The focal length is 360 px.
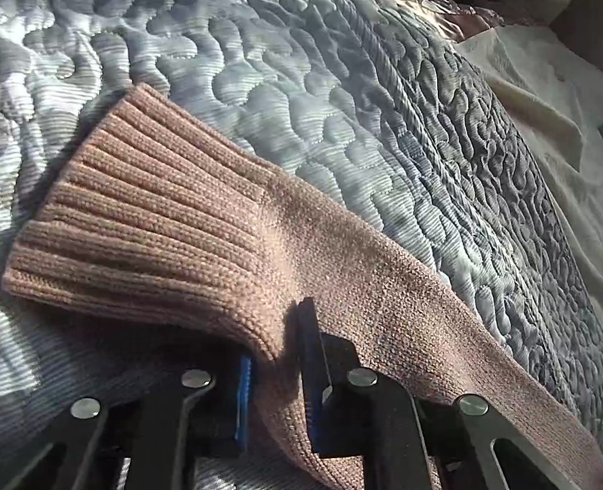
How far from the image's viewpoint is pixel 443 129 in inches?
9.98

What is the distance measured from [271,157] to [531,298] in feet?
0.721

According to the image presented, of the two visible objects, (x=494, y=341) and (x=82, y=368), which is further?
(x=494, y=341)

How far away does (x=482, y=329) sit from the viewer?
18.6 centimetres

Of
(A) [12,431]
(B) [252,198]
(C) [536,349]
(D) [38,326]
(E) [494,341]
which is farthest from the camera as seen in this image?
(C) [536,349]

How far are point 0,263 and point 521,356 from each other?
289mm

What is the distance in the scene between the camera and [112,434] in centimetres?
6.5

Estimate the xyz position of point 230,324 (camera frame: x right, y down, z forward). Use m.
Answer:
(-0.020, 0.023, 0.099)

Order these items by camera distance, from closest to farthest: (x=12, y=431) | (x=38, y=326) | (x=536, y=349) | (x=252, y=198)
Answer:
1. (x=12, y=431)
2. (x=38, y=326)
3. (x=252, y=198)
4. (x=536, y=349)

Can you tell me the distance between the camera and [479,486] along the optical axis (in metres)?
0.050

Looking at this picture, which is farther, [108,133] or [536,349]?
[536,349]

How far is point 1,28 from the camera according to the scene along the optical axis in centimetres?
9.8

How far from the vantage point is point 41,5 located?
0.370ft

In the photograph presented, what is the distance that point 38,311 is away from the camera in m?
0.093

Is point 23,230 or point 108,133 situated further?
point 108,133

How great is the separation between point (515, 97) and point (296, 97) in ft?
1.165

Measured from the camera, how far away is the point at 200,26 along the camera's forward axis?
0.163m

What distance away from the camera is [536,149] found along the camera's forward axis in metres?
0.386

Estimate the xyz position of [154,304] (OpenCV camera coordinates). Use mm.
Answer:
(-42, 18, 98)

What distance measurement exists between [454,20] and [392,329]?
51.9 centimetres

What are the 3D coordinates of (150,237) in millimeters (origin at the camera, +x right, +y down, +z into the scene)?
(-45, -2, 102)

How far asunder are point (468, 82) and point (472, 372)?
0.780 ft

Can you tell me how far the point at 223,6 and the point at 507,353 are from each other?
0.273 meters
